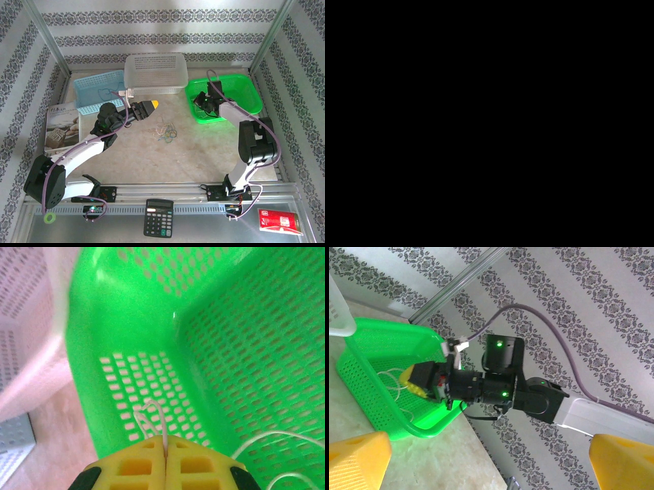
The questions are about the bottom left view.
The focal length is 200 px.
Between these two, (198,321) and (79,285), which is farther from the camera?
(198,321)

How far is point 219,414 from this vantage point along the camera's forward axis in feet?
0.57

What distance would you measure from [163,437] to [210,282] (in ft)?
0.48

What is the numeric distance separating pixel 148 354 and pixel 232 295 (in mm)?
87

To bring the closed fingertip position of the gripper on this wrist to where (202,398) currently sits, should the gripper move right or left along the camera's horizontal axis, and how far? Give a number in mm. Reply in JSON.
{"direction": "right", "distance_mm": 36}

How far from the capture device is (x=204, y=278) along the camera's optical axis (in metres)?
0.17

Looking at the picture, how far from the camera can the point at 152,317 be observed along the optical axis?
0.18 m

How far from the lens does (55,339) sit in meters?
0.14

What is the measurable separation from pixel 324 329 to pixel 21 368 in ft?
1.53

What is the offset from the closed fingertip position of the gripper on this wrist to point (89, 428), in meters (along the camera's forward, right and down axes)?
(0.030, -0.046, 0.001)

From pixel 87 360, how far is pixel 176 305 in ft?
0.32

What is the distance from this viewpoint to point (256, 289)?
0.517ft

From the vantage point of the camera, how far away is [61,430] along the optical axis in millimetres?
329

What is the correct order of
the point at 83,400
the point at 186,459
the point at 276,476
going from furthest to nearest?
the point at 276,476 → the point at 83,400 → the point at 186,459

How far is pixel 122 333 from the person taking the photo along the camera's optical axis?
0.16 m

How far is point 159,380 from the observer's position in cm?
16.9

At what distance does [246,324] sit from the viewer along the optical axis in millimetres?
162

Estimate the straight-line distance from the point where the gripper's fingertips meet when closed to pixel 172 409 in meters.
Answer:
0.07

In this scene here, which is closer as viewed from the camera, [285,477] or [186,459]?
[186,459]

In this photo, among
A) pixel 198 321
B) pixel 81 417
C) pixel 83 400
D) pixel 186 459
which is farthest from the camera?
pixel 81 417

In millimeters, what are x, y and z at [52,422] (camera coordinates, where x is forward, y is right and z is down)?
(346, -192, 90)

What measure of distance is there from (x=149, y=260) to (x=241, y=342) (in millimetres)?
95

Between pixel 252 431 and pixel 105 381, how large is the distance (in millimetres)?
120

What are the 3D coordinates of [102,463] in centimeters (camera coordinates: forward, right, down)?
(6.6, -2.0, 3.1)

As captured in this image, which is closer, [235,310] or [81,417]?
[235,310]

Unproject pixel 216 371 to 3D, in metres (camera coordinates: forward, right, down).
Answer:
(0.176, 0.047, 0.001)

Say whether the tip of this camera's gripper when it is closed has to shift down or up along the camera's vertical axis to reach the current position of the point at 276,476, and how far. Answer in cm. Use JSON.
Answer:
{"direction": "down", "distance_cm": 4.5}
